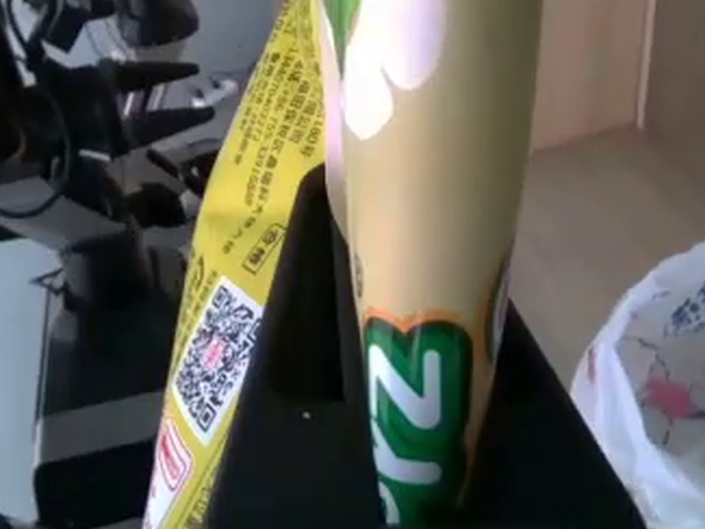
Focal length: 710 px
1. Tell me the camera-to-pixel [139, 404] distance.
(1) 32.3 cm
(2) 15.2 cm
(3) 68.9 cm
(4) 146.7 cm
3
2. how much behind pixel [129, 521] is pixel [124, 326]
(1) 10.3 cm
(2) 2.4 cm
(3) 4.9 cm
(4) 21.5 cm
1
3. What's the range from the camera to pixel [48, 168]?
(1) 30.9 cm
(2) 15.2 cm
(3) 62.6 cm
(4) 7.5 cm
3
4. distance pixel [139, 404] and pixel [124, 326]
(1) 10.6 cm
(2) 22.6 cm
1
